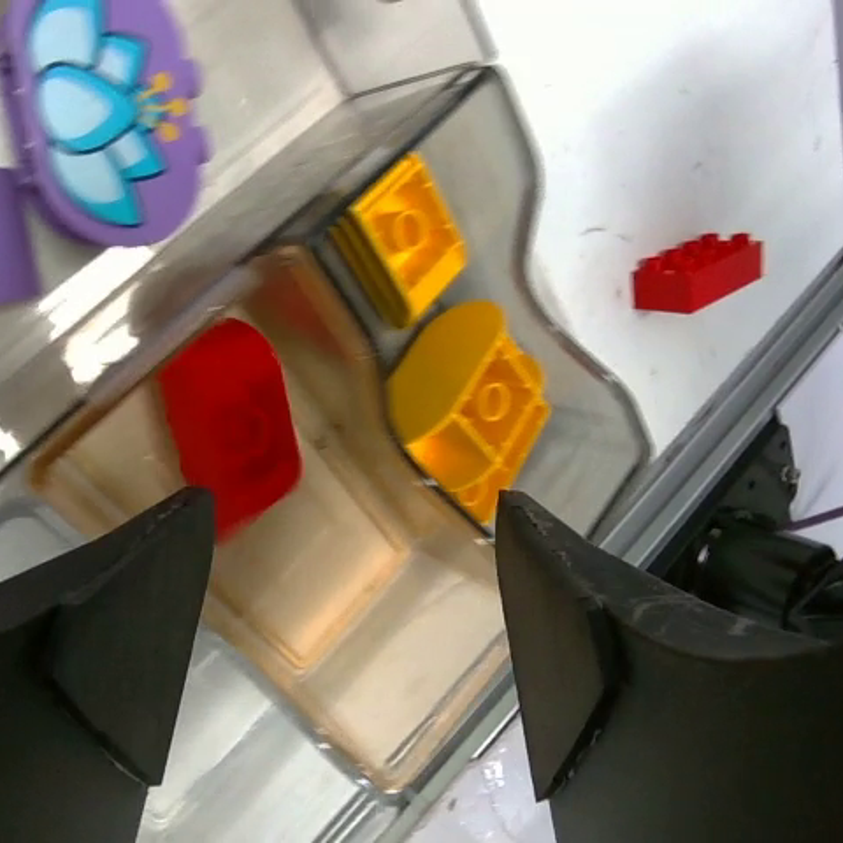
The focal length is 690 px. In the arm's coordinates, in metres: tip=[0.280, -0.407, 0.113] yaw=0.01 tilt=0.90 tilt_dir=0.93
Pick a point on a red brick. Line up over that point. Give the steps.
Red brick: at (229, 422)
Going straight down, the gripper lands at: (221, 446)
Offset right in the image ≈ 0.002 m
Offset up in the image ≈ 0.007 m
Image right, in the arm's axes = (cos(yaw), sin(yaw)) = (cos(0.01), sin(0.01)) = (1.000, 0.010)
Image up, in the arm's axes = (-sin(yaw), cos(yaw)) = (-0.010, 1.000)
Move = offset right * image right + offset up * image up = 0.002 * (1.000, 0.010) + 0.007 * (-0.010, 1.000) = (0.002, 0.007) m
New position = tip + move = (0.280, -0.407) + (0.002, 0.007) = (0.282, -0.400) m
Length of the move = sqrt(0.002^2 + 0.007^2) = 0.007 m
Already lined up (within 0.02 m)? 0.007 < 0.02, so yes
